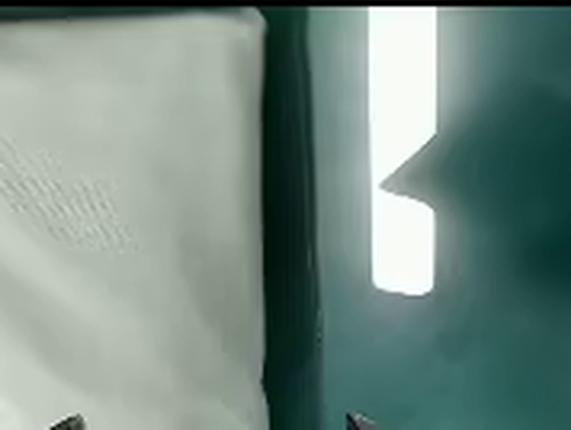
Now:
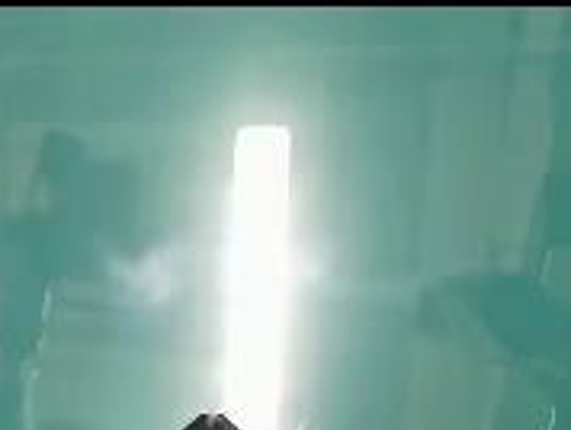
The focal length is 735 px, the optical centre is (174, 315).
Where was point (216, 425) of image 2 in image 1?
on the gripper
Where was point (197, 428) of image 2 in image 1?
on the gripper
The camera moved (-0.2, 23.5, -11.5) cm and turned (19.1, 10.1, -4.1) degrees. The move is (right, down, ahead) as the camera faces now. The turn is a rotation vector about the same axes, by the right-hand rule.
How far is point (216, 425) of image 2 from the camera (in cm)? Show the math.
Same point in image 1: it moves with the camera, so can't triangulate
Depth by eye ~ 19.1 cm
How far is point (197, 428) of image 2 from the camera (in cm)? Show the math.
Same point in image 1: it moves with the camera, so can't triangulate
Depth by eye ~ 18.6 cm
